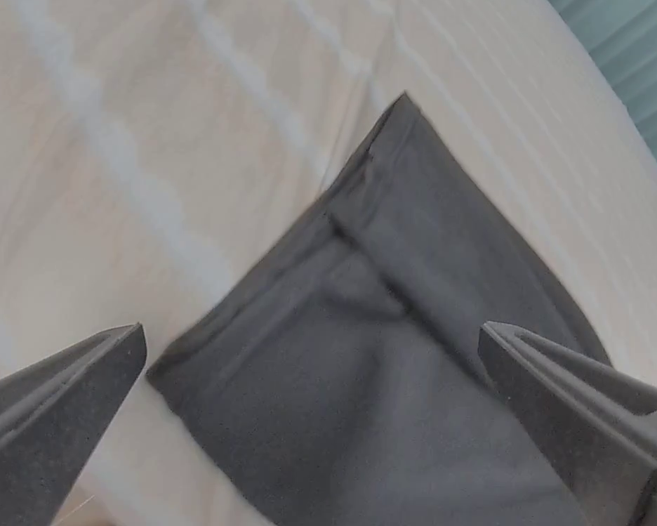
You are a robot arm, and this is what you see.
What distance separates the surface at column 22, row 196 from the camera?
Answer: 9.6 cm
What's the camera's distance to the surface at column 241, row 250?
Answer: 13.9 cm
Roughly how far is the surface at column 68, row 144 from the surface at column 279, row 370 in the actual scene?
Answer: 11.0 cm
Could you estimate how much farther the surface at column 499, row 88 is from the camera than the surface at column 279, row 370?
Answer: 19.3 cm
